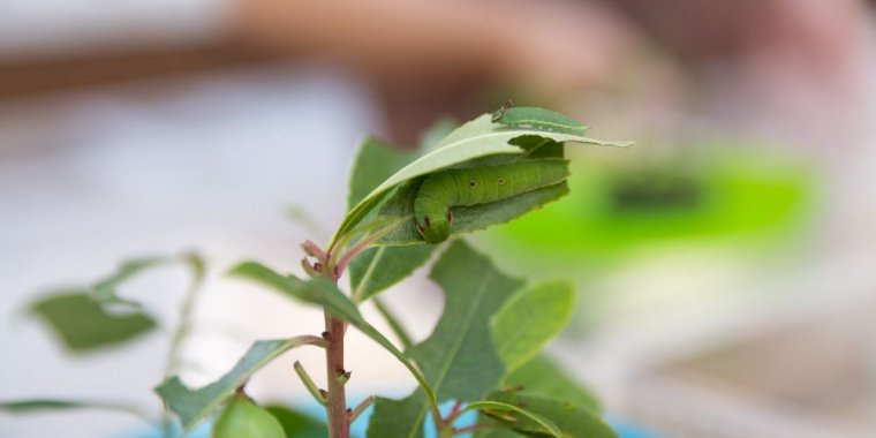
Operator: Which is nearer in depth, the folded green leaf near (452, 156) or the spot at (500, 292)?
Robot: The folded green leaf near (452, 156) is closer to the camera.
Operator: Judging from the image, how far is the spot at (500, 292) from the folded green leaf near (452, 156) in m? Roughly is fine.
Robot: Close to 0.11 m.
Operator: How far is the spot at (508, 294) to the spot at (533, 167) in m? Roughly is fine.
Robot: Just about 0.08 m.
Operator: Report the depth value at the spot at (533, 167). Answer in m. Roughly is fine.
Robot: It's 0.39 m away.
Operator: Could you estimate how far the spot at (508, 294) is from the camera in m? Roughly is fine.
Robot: That's 0.47 m.
